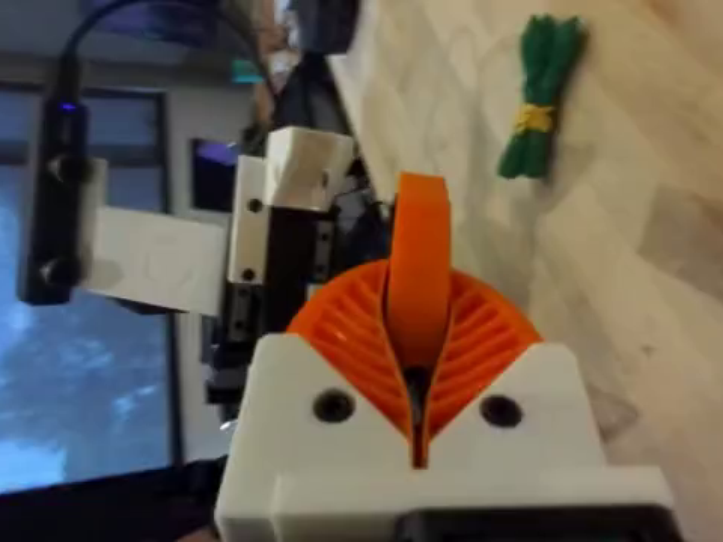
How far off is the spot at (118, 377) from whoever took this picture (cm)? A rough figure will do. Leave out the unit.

212

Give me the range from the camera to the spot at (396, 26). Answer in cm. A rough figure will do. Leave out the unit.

57

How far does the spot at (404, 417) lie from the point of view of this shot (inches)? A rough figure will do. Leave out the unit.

5

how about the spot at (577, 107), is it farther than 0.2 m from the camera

Yes.

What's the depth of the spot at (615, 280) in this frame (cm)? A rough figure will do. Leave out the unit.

30

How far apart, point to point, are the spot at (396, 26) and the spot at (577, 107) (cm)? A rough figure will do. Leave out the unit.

31

